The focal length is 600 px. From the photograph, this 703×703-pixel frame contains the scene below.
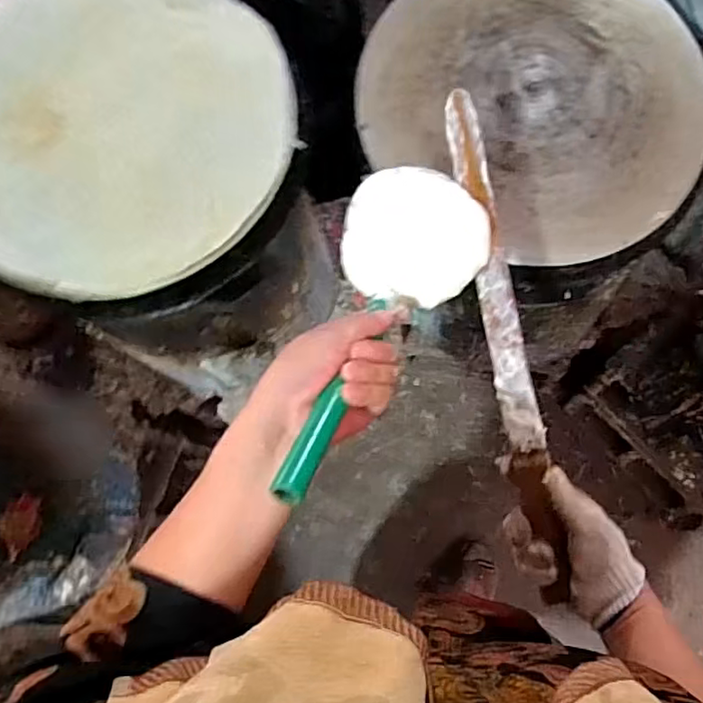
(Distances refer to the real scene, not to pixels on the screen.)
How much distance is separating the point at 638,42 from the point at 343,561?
3.583 feet

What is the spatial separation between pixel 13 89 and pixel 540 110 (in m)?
0.559

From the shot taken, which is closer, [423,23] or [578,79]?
[578,79]

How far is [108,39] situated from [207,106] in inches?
5.32

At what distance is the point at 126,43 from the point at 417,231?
1.452ft

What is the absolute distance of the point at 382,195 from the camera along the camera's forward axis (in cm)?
53.4

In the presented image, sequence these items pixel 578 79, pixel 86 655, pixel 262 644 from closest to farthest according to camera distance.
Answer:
pixel 262 644
pixel 86 655
pixel 578 79

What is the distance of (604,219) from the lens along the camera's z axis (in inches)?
24.95

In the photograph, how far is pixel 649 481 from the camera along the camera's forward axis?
1236mm

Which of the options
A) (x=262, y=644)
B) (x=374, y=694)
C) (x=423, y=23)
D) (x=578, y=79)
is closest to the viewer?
(x=374, y=694)

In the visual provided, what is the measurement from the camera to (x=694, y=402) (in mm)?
763

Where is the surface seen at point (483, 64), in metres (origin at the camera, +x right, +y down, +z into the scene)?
(0.152, -0.303, 0.704)

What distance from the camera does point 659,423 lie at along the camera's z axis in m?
0.872

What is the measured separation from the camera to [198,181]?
2.328 ft

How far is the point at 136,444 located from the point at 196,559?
0.751 meters

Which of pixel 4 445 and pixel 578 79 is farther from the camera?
pixel 4 445

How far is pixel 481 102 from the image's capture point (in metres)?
0.682

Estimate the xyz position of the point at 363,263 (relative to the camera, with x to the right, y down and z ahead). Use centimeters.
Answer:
(1.5, -6.7, 51.4)

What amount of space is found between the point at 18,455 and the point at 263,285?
0.352 meters

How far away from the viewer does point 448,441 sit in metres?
1.351

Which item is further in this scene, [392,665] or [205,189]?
[205,189]

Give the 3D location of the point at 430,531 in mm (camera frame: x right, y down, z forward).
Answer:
(185, 413, 1308)

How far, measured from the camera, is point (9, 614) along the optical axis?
2.714ft
